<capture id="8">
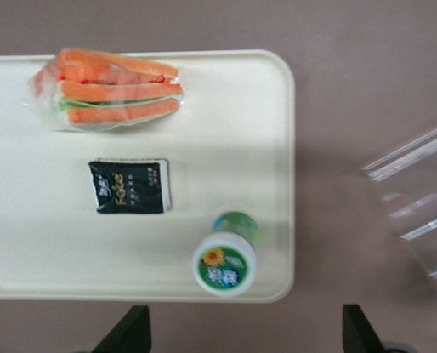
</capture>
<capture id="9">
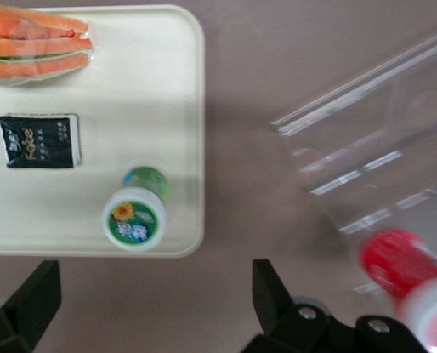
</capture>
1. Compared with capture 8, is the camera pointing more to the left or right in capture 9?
right
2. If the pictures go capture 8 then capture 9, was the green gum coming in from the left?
no
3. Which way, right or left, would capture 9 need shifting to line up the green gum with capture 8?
right
